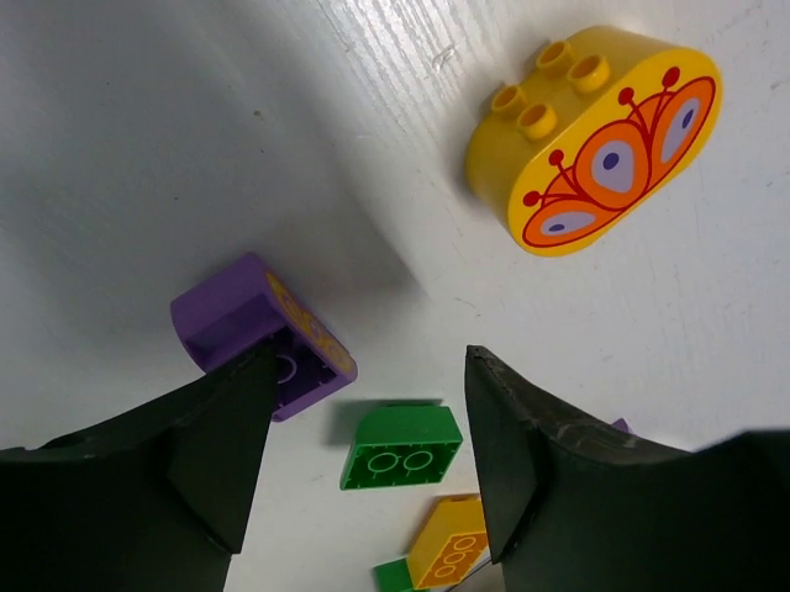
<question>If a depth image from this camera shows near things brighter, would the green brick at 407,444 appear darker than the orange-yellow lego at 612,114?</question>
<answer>Yes.</answer>
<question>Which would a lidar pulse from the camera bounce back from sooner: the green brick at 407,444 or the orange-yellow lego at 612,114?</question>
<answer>The orange-yellow lego.</answer>
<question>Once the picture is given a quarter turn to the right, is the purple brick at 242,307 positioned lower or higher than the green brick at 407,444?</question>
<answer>Higher.</answer>
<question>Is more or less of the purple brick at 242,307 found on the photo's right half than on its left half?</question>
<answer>Less.</answer>
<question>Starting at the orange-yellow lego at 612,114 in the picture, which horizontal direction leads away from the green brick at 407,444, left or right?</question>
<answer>Right.</answer>
